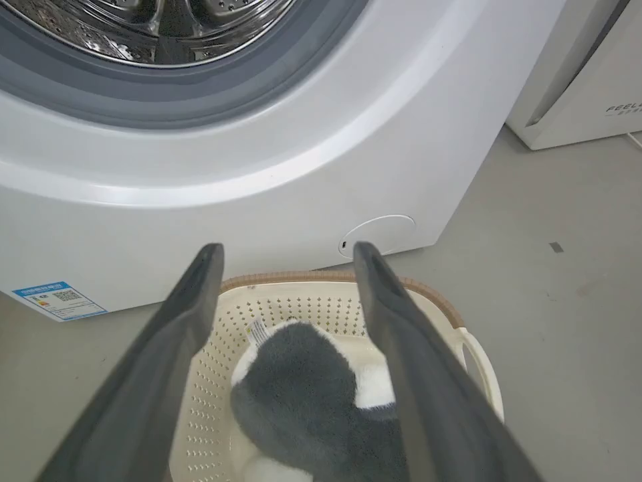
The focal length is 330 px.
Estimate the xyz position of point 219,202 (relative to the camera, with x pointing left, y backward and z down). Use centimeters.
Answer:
(10.8, -33.6, -4.0)

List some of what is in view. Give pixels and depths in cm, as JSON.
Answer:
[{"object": "basket", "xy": [304, 276], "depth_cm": 37.8}, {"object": "plush toy", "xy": [299, 395], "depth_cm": 33.2}]

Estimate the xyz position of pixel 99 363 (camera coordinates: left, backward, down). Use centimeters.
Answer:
(33.7, -46.5, 18.7)

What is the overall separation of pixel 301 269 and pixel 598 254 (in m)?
0.51

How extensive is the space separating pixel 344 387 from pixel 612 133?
79.2cm

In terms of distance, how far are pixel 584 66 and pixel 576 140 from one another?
185mm

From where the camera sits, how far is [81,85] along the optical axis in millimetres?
238

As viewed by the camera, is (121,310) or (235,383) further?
(121,310)

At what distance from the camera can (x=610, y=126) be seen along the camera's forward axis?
67.8 centimetres

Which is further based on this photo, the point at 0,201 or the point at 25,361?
the point at 25,361

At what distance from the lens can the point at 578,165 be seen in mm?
690

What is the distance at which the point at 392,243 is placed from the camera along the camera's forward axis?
1.652ft

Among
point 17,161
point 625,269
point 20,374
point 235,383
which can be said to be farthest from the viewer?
point 625,269

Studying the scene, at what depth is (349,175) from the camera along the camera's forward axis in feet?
1.16

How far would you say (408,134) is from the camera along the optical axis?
325 mm

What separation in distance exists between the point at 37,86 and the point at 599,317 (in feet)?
2.42

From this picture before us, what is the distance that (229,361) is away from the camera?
1.460 feet

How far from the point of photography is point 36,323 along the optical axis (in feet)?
1.63
